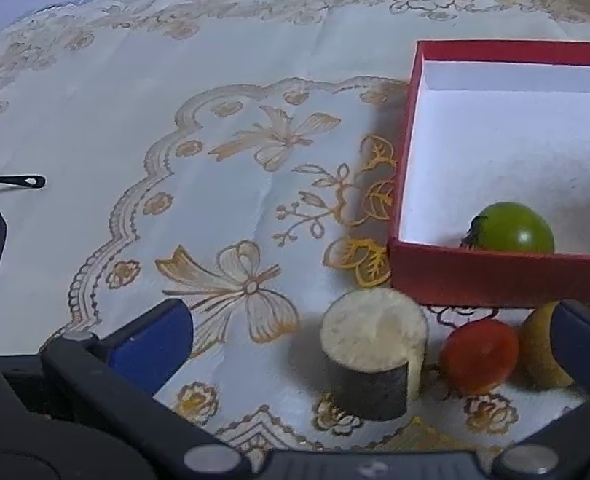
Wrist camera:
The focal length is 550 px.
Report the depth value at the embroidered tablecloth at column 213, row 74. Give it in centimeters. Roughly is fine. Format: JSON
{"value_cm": 41}
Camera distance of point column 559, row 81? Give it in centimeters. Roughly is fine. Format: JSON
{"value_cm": 31}
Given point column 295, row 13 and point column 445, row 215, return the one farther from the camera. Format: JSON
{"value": "point column 295, row 13"}
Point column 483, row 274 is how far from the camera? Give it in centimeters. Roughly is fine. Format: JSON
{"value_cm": 19}
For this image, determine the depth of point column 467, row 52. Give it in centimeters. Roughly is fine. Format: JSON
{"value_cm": 32}
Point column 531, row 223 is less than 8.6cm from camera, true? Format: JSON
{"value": false}
